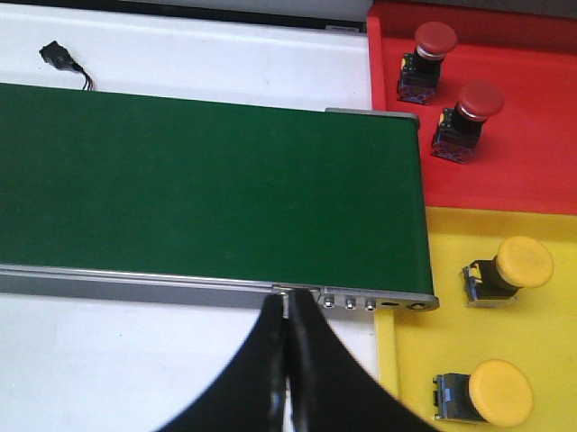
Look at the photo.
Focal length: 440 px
**Question:** Which of the two, the red tray at 521,170 or the yellow button at 499,389, is closer to the gripper's fingertips right now?
**Answer:** yellow button

**Question:** If the yellow button at 499,389 is the reference, is the red button at 435,36 closer to the camera or farther away?
**Answer:** farther

**Question:** Would the gripper's fingertips need to travel 50 cm or less in a straight line to reach the yellow tray at 532,333? Return a boolean.
**Answer:** true

**Question:** In this photo, which way must the red button at 435,36 travel vertically to reach the yellow tray at 532,333: up or down?
**Answer:** down

**Question:** So in this frame, is the gripper off to the left or the right of the red button at 435,36?
**Answer:** left

